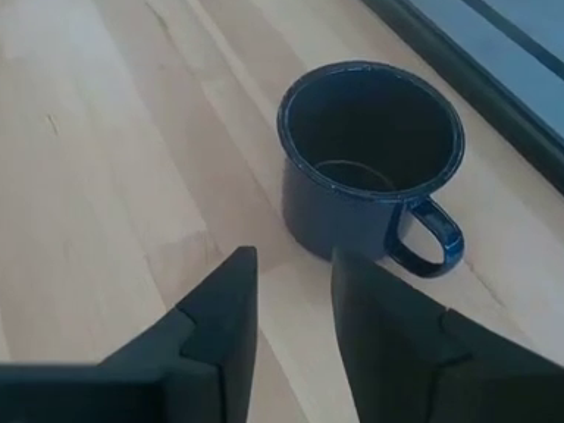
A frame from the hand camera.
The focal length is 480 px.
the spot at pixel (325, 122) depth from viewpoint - 31.6 centimetres
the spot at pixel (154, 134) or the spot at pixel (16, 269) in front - The spot at pixel (16, 269)
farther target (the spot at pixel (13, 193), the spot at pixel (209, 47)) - The spot at pixel (209, 47)
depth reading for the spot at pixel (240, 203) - 33.9 centimetres
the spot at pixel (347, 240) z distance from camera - 29.3 centimetres
